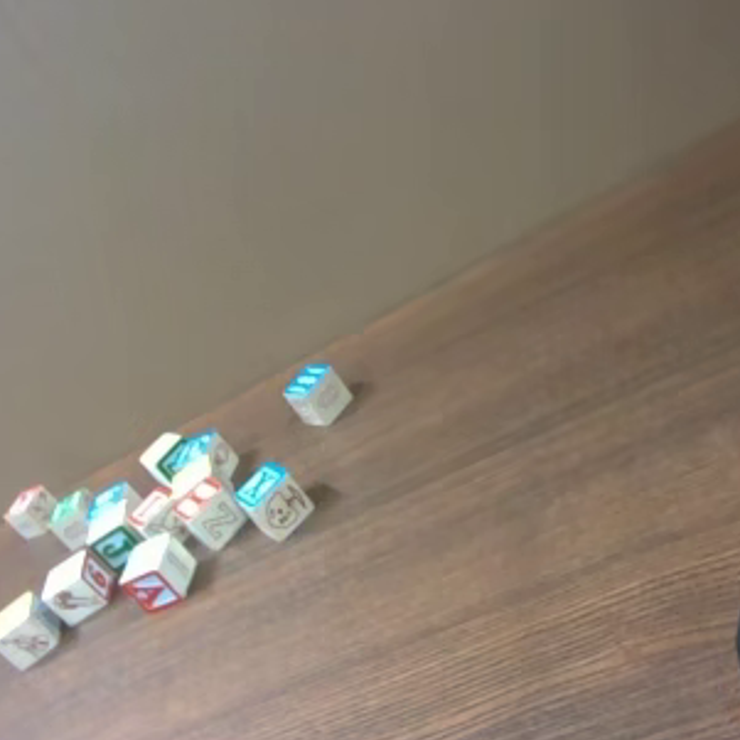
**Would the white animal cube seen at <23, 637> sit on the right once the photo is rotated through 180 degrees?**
Yes.

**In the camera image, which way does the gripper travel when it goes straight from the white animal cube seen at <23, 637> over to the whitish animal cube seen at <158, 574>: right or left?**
Right.

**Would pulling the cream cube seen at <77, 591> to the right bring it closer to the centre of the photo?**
Yes.

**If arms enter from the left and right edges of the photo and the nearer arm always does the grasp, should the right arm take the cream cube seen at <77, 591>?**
No.

